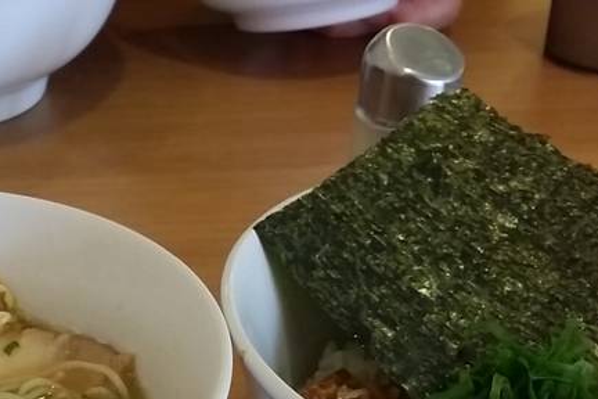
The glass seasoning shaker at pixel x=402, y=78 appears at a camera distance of 570 mm.
